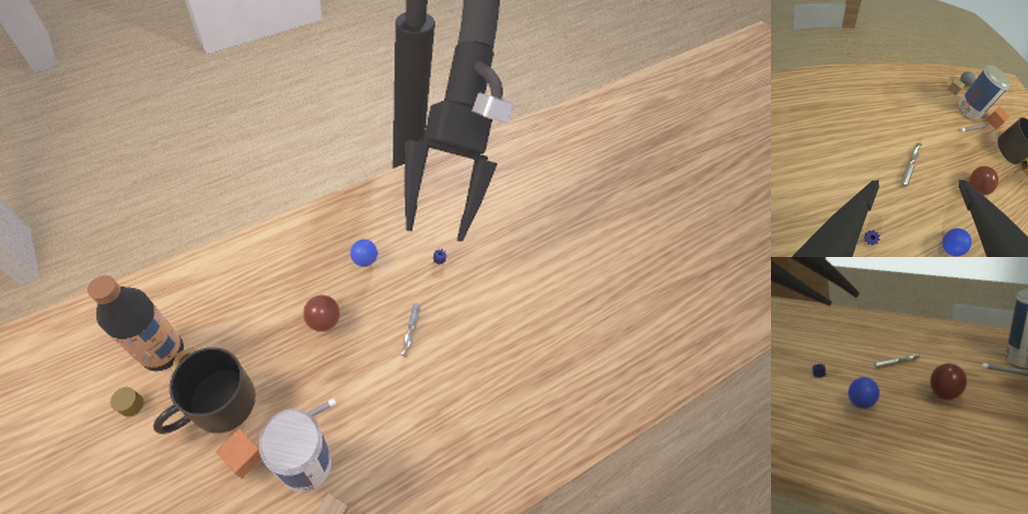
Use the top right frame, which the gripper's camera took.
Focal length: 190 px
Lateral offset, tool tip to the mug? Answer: right: 0.213 m
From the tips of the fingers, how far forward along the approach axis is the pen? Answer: 0.254 m
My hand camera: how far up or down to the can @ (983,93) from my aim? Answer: up: 0.076 m
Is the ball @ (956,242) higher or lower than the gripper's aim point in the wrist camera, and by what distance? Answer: down: 0.110 m
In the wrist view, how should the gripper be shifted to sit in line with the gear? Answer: left: 0.059 m; down: 0.090 m
